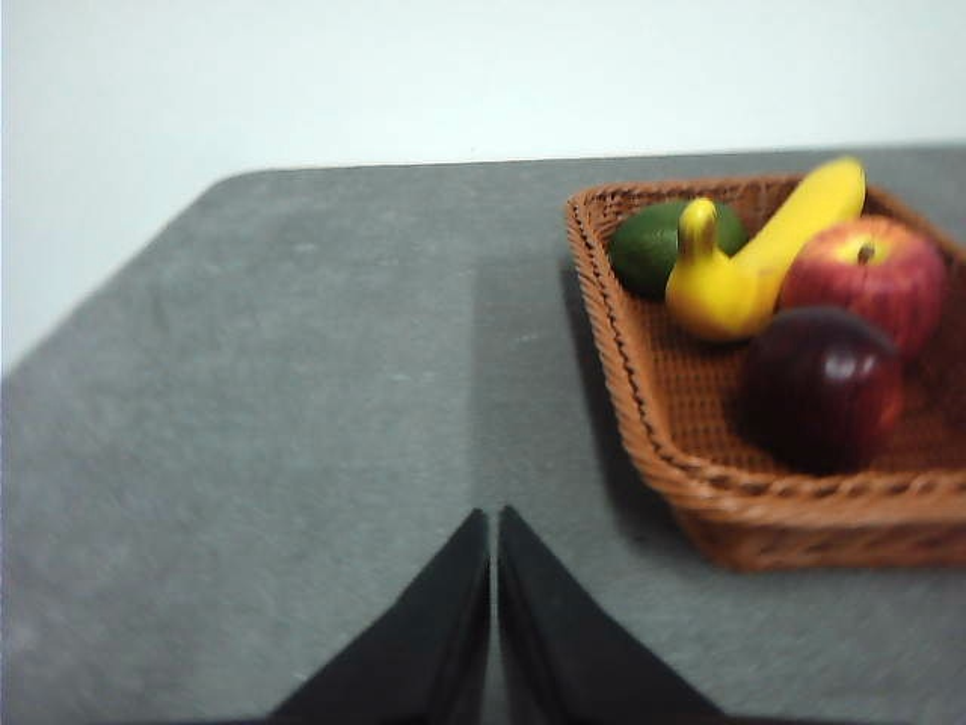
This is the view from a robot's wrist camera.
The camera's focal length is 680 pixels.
Can you tell if your hand is to the left of the banana at [762, 257]?
A: Yes
B: No
Answer:
A
If the goal is clearance from the plum at [823, 385], is the correct sideways move for the gripper right or left?
A: left
B: right
Answer:
A
Relative to where the plum at [823, 385] is, is the green fruit at [652, 246] farther from the lens or closer to it?
A: closer
B: farther
Answer:
B
Gripper fingertips to the wicker basket at [710, 500], straight line: more than 7 cm?
A: Yes
B: No
Answer:
A
Out of reach or not: with a 61 cm straight-line reach from the fingertips, is the red apple at [864, 272] out of reach?
A: Yes
B: No
Answer:
B
Which side is the green fruit at [652, 246] on compared to the plum at [823, 385] in the image, right or left?
A: left
B: right
Answer:
A
